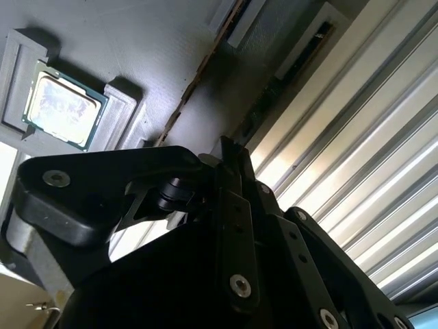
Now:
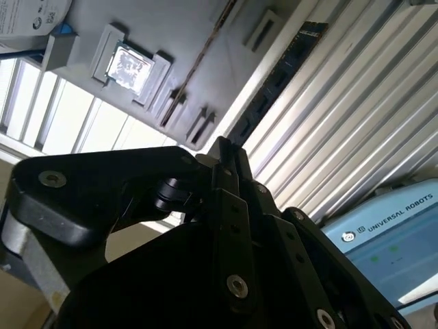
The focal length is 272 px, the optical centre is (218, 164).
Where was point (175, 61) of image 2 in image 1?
[146, 94]
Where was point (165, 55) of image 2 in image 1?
[126, 87]
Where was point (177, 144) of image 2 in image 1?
hidden
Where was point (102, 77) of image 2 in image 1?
[20, 122]
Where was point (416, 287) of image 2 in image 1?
out of view
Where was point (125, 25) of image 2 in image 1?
[53, 32]
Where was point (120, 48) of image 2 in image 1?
[42, 75]
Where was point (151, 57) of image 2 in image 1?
[101, 91]
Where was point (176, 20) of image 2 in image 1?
[145, 23]
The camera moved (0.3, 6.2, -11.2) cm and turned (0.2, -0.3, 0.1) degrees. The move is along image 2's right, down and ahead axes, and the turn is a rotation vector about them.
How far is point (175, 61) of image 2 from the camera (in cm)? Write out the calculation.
Same point in image 1: (146, 94)
Lens distortion: small
With the camera's turn undone = (146, 94) rotated by (-0.2, 0.3, -0.1) degrees = (147, 95)
Parallax in y = 95 - 61 = 34 px
Pixels from centre = 95 - 164 = -69 px
Depth = (focal length * move down - pixels from centre * move ahead) / parallax = (272 * 6.2 - (-69) * (-11.2)) / 34 = (1686.4 - 772.8) / 34 = 913.6 / 34 = 26.9 cm
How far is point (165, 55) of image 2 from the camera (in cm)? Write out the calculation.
Same point in image 1: (126, 87)
Lens distortion: small
With the camera's turn undone = (126, 87) rotated by (-0.2, 0.3, -0.1) degrees = (128, 88)
Parallax in x = 128 - 165 = -37 px
Pixels from centre = 128 - 218 = -90 px
Depth = (focal length * move right - pixels from centre * move ahead) / parallax = (272 * 0.3 - (-90) * (-11.2)) / (-37) = (81.6 - 1008) / (-37) = -926.4 / (-37) = 25.0 cm
